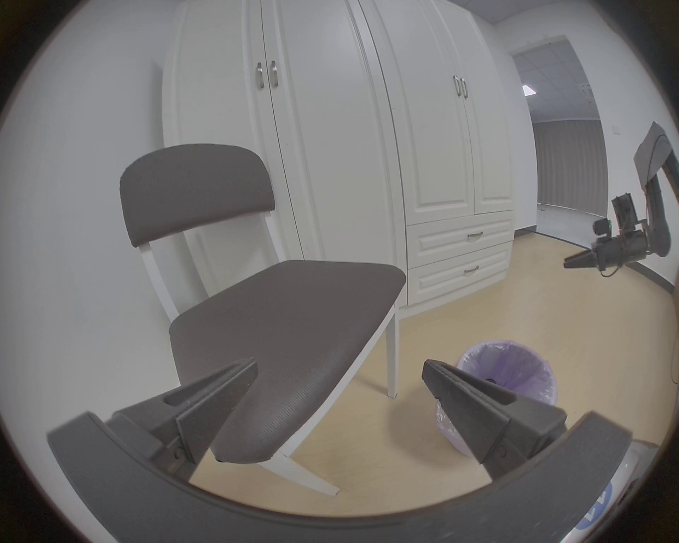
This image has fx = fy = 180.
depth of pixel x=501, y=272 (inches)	35.6
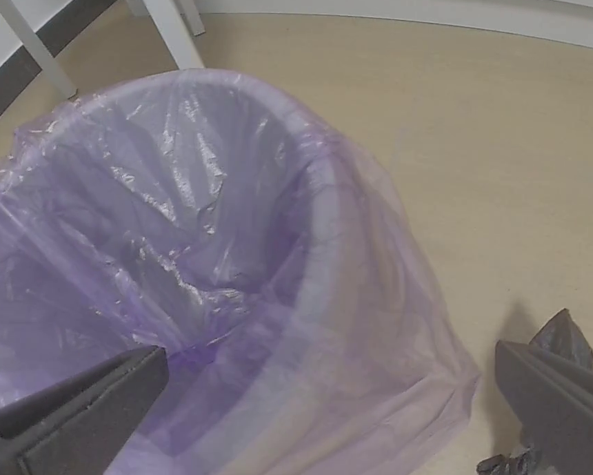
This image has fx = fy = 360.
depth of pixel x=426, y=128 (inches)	17.0
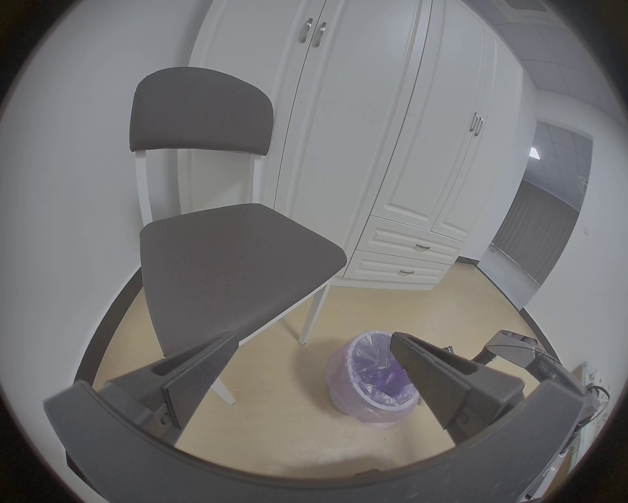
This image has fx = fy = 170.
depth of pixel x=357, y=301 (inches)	35.0
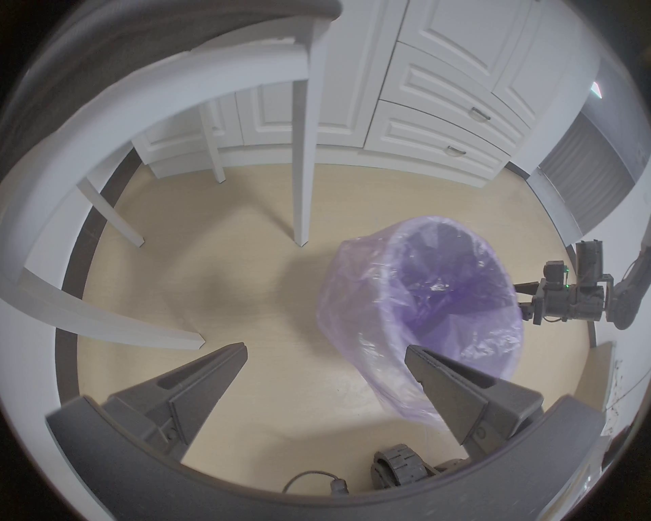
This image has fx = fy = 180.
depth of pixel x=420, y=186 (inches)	25.1
